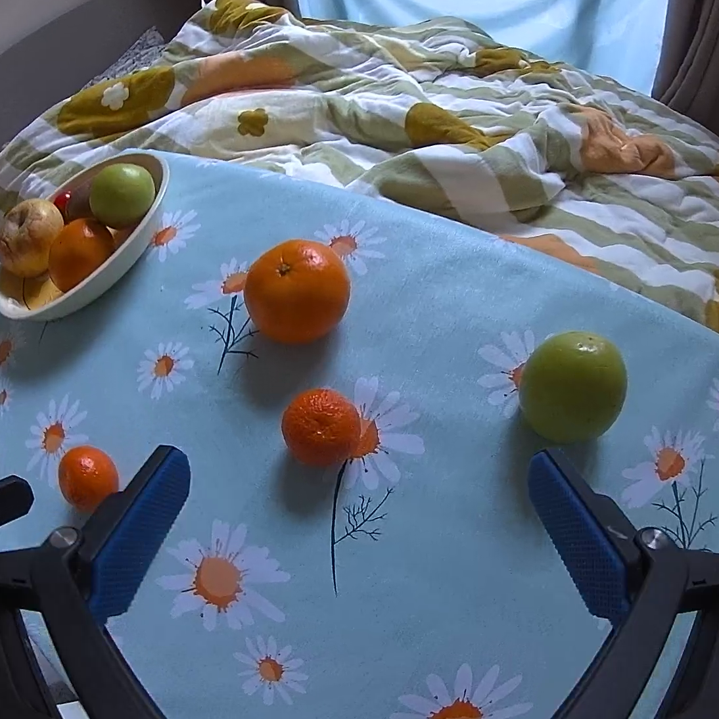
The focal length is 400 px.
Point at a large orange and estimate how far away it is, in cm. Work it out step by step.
Pixel: (297, 288)
Edges: (251, 317), (344, 266)
Span in pixels = √((344 − 251)² + (317 − 266)²) = 106 px
Real span ≈ 5.6 cm
Depth = focal length × real span ÷ span in pixels = 400 × 5.6 ÷ 106 = 21.1 cm
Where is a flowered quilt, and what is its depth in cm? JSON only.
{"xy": [436, 118], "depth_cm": 58.7}
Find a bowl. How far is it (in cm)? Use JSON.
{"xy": [34, 300], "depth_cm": 27.6}
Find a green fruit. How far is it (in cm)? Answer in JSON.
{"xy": [575, 380], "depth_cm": 15.4}
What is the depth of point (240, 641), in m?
0.147
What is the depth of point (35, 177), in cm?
70.0
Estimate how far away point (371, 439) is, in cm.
19.7
